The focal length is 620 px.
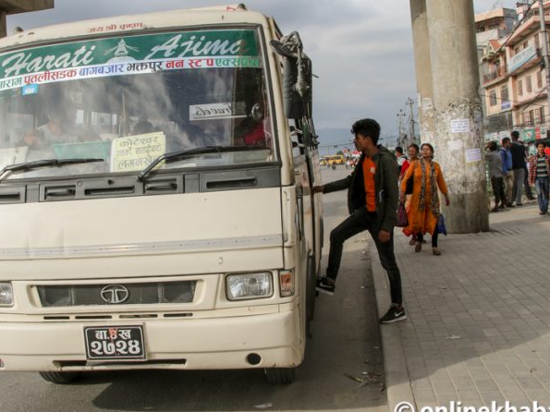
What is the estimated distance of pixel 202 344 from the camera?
3.71 meters

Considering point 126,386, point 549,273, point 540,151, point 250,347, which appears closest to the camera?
point 250,347

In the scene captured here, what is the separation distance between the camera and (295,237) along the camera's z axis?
381 centimetres

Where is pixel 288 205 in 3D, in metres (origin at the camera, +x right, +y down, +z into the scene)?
(0.08, 0.00, 3.74)

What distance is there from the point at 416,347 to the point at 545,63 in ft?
108

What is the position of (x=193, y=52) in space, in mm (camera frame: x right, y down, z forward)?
(-547, -1034, 4197)

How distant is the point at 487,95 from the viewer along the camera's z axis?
70.8 metres

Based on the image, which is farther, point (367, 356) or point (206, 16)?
point (367, 356)

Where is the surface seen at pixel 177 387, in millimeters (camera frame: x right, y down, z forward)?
(-728, 1363, 4682)

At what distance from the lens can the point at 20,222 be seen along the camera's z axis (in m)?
3.89

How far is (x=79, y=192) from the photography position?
3.88 m

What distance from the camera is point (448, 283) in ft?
23.7

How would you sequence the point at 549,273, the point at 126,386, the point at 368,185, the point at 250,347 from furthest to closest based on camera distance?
the point at 549,273 > the point at 368,185 > the point at 126,386 > the point at 250,347

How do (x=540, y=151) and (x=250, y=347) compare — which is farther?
(x=540, y=151)

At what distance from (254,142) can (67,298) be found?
152 cm

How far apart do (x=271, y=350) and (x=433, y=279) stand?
4245 mm

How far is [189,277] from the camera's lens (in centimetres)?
372

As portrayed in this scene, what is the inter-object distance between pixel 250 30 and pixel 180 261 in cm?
165

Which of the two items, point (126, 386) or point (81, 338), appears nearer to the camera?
point (81, 338)

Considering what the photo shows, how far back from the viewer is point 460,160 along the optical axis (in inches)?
423

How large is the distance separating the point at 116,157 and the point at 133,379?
6.26 feet

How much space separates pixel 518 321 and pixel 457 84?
604cm

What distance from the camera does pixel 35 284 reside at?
387 cm
